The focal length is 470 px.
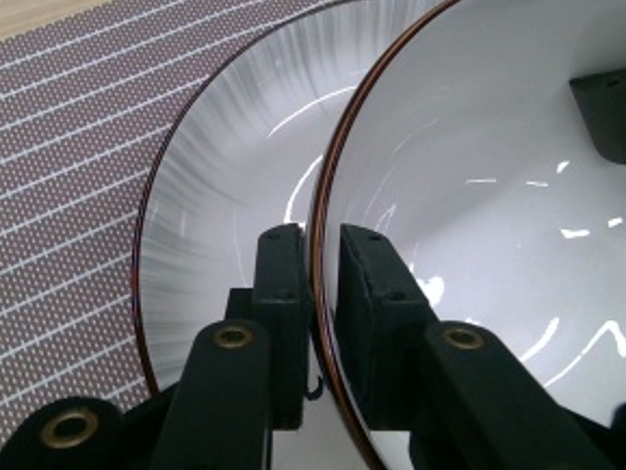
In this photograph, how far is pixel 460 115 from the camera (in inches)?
4.73

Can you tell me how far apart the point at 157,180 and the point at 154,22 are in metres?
0.092

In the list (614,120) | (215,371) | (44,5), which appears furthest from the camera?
(44,5)

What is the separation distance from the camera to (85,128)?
0.166m

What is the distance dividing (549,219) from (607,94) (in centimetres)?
5.5

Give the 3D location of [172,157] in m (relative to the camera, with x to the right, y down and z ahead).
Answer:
(-0.040, -0.022, 0.132)

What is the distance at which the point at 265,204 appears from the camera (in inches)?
6.03

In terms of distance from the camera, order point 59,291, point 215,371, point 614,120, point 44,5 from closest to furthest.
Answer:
point 215,371 < point 614,120 < point 59,291 < point 44,5

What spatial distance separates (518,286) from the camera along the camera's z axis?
0.472 ft

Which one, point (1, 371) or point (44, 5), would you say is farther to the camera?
point (44, 5)

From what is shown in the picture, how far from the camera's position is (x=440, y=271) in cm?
14.1

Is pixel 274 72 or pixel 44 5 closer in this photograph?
pixel 274 72

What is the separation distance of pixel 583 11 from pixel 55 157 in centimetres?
15.8

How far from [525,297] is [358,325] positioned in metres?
0.084

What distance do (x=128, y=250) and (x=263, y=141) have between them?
0.057 metres

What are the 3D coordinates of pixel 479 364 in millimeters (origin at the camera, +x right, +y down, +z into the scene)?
(23, 18, 65)

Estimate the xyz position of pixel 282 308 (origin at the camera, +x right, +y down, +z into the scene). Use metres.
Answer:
(-0.005, 0.012, 0.075)

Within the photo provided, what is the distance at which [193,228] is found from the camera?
0.455ft

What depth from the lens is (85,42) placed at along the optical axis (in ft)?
0.584

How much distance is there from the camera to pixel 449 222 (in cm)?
14.3

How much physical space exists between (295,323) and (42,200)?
0.404ft

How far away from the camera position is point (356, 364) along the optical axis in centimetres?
8.0
